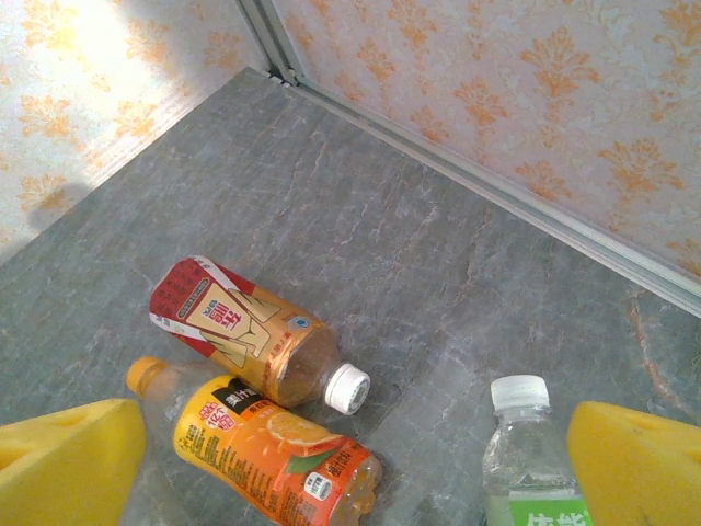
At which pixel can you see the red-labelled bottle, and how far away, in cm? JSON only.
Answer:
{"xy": [236, 329], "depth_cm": 29.7}

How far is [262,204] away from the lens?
0.446 metres

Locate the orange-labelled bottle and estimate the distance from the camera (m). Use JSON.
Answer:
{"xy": [263, 438], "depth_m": 0.258}

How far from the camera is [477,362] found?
30.4 centimetres

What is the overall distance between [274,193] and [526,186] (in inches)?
10.02

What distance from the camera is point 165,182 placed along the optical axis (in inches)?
20.15

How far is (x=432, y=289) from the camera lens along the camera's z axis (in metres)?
0.342

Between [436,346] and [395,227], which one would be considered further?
[395,227]

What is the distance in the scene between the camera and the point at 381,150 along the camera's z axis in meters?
0.436

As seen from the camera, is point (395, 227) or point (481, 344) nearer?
point (481, 344)

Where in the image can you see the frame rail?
(460, 170)

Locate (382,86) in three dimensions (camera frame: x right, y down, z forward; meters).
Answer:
(0.032, -0.197, 0.485)

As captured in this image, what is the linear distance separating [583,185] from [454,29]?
6.61 inches

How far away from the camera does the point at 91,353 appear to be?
0.409 m

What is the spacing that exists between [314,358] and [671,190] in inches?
10.81

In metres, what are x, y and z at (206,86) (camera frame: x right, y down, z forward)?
(-0.200, -0.234, 0.574)

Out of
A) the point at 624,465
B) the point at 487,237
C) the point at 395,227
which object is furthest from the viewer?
the point at 395,227

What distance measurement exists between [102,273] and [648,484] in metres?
0.510

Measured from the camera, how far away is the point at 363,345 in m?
0.335

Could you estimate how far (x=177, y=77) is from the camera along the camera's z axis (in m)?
0.544
